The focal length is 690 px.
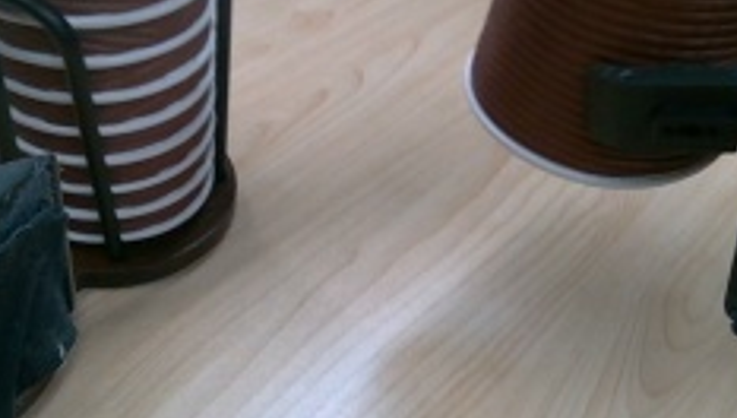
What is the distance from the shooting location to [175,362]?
0.259m

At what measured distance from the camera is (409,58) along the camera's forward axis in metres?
0.447

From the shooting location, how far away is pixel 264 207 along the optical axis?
0.327 m

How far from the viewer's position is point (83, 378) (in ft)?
0.814

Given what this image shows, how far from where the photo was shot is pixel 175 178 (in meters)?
0.269

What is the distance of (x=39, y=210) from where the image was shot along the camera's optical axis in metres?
0.080

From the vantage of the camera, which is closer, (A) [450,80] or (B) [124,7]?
(B) [124,7]

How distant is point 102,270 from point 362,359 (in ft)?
0.357

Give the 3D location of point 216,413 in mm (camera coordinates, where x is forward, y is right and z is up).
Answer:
(247, -55, -73)

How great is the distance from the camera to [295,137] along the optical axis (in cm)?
36.8

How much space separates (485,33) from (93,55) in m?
0.128

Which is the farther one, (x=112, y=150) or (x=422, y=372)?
(x=422, y=372)

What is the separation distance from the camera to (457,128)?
39.7 centimetres

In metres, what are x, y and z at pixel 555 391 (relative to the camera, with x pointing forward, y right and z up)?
(0.277, 0.072, -0.071)

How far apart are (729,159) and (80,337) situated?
0.365 metres

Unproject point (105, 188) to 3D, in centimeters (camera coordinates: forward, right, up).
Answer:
(24.6, -9.6, 0.8)

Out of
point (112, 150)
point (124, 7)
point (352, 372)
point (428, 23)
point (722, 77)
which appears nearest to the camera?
point (722, 77)

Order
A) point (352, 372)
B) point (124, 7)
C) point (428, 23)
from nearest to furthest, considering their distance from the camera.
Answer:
point (124, 7)
point (352, 372)
point (428, 23)

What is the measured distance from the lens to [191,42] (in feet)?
0.774

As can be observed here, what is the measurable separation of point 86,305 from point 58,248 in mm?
204

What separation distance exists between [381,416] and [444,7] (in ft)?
1.117

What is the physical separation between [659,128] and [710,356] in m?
0.157
